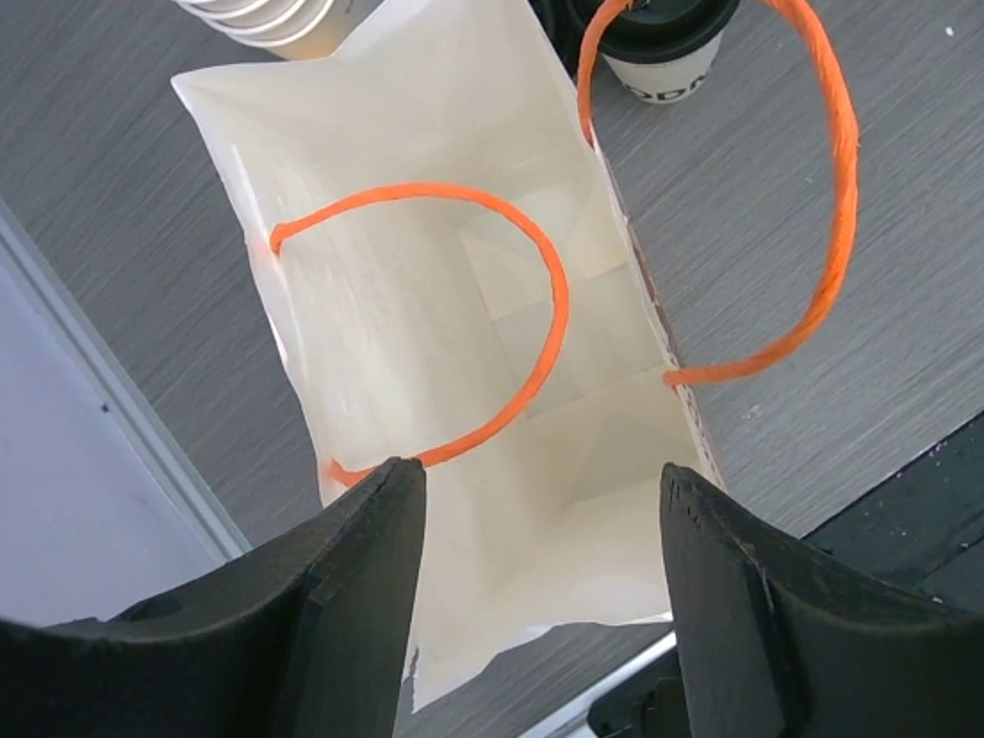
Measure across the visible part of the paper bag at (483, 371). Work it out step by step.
True size ≈ 18.8 cm
Endpoints: (354, 34), (578, 620)
Size in pixels = √((578 − 354)² + (620 − 34)²) = 627 px
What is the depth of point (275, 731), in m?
0.07
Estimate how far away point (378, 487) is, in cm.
12.0
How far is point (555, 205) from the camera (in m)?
0.47
